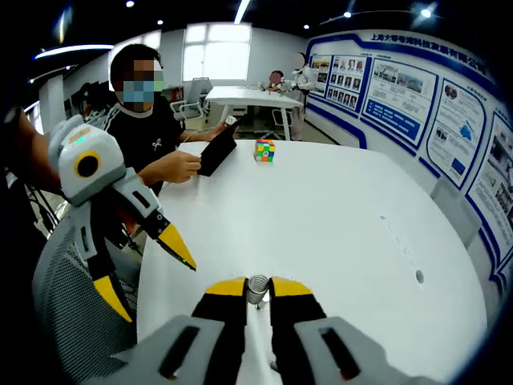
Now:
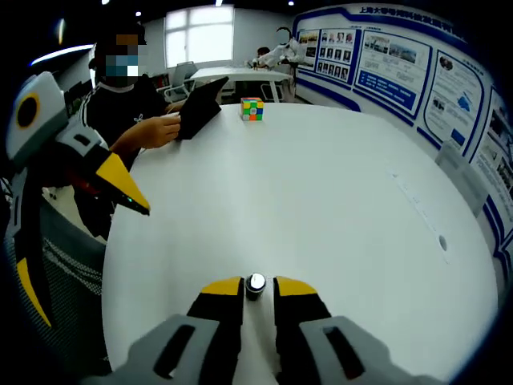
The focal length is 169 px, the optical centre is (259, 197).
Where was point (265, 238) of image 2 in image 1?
[268, 269]
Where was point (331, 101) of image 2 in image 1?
[339, 128]
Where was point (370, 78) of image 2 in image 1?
[377, 107]
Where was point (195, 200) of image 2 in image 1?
[216, 235]
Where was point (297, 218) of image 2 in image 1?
[293, 255]
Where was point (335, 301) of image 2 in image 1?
hidden
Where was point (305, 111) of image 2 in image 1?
[312, 150]
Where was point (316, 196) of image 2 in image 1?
[309, 238]
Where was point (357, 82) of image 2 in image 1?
[364, 111]
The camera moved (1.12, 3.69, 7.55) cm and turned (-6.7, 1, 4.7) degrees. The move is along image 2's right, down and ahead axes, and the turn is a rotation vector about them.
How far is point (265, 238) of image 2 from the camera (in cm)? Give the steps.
In image 1: (268, 269)
Lens distortion: small
Corrected for the turn = (268, 269) rotated by (6.7, -1, -4.7) degrees = (270, 246)
Shift in y = 246 − 238 = 8 px, too small to triangulate
Depth ≈ 19.7 cm
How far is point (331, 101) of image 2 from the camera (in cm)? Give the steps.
In image 1: (339, 128)
Lens distortion: too large to triangulate
Depth ≈ 255.7 cm
